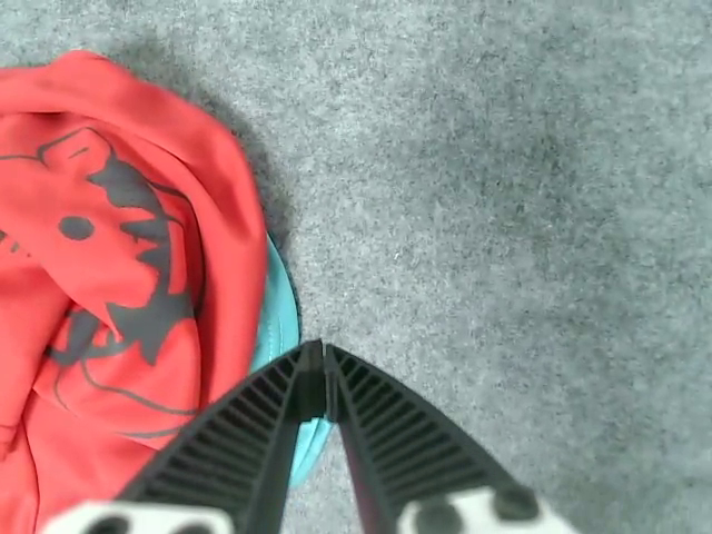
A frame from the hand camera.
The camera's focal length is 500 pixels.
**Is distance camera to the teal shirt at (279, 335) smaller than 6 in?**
no

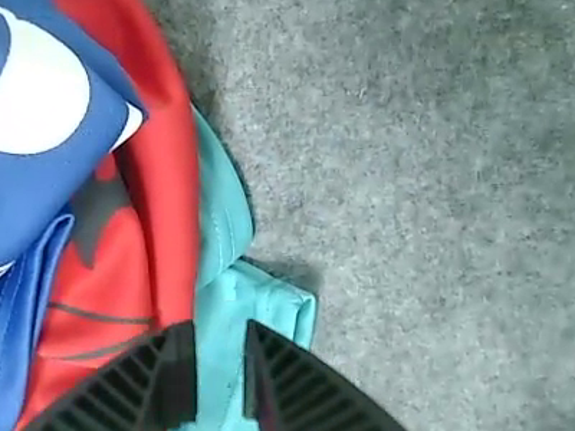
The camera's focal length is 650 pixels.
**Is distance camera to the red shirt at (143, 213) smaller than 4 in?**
no

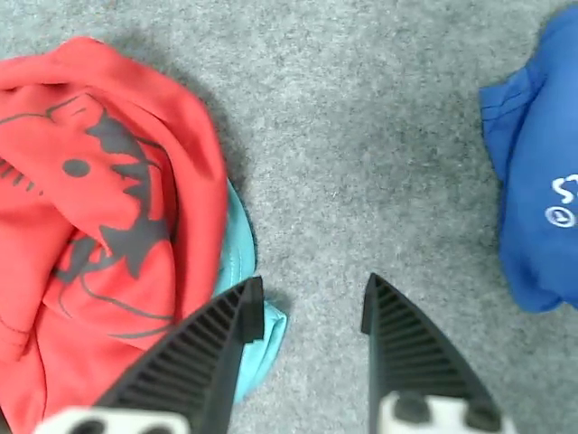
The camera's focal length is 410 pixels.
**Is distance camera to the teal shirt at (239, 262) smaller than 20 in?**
yes

